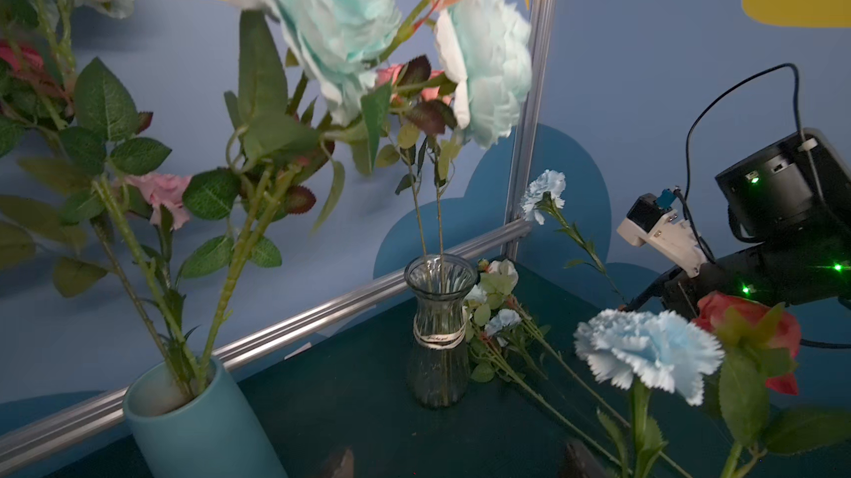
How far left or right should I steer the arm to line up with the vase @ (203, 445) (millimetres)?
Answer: 206mm to the left
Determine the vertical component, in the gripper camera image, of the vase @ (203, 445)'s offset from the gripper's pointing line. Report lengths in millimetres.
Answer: 162mm down
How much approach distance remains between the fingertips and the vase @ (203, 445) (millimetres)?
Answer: approx. 112mm
